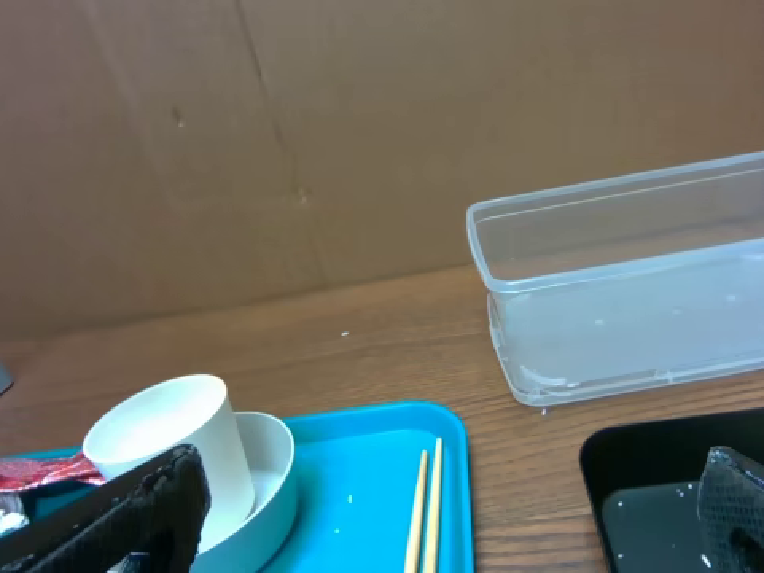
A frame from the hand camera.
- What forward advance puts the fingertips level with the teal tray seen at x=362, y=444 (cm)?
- 21.8 cm
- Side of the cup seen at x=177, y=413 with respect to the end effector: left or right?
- left
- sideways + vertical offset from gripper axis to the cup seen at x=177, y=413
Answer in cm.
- left by 15.6 cm and down by 11.7 cm
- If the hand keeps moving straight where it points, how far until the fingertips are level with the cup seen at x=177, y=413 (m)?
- 0.162 m
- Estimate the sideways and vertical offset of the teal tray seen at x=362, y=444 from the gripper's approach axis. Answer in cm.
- left by 6.5 cm and down by 18.9 cm
